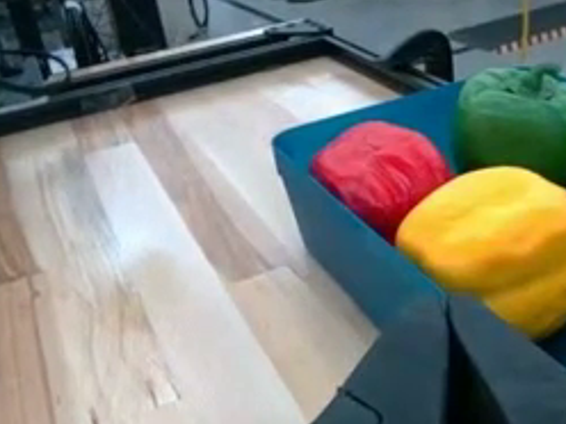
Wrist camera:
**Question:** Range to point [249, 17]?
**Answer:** 397.5 centimetres

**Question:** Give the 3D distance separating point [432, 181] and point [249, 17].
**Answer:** 376.5 centimetres

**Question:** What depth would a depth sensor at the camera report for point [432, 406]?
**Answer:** 7.0 centimetres

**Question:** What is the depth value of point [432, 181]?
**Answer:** 35.9 centimetres

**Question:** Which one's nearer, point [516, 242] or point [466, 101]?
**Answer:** point [516, 242]

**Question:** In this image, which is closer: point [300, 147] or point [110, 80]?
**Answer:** point [300, 147]

